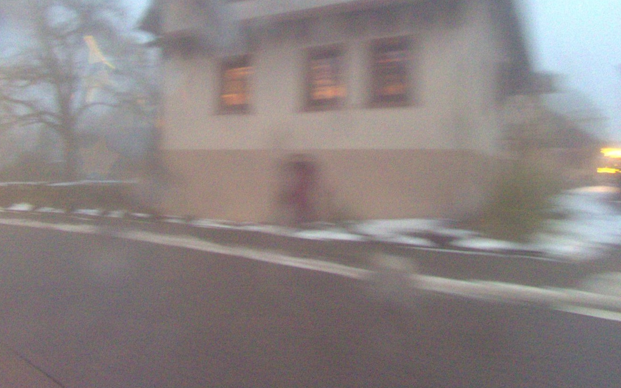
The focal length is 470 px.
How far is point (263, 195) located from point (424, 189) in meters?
3.88

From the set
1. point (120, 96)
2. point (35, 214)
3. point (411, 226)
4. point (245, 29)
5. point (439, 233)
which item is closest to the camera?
point (245, 29)

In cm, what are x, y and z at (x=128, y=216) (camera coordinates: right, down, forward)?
(-492, 59, 1280)

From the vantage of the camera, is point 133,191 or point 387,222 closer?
point 387,222

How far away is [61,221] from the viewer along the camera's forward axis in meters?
13.1

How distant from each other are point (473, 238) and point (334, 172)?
3.76 metres

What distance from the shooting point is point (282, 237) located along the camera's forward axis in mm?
9140

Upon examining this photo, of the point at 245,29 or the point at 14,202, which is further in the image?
the point at 14,202

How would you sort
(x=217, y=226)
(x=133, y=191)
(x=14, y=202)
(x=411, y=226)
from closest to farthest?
1. (x=411, y=226)
2. (x=217, y=226)
3. (x=133, y=191)
4. (x=14, y=202)

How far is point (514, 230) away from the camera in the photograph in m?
7.50

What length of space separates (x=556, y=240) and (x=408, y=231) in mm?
2522

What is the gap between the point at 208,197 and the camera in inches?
478

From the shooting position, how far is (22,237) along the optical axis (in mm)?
10301

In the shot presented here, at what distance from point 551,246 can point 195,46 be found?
6621 mm

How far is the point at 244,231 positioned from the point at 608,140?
684cm

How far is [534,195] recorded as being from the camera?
7565mm

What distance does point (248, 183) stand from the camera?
37.8ft

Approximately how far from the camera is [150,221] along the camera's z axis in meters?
12.5

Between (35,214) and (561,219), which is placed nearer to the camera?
(561,219)

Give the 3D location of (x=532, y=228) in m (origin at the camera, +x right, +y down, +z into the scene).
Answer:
(3.50, 0.52, 7.43)

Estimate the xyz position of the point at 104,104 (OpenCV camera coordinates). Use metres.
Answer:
(-9.39, -3.94, 21.25)

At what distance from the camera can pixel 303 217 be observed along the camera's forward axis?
36.7ft

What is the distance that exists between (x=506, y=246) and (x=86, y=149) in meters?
25.6
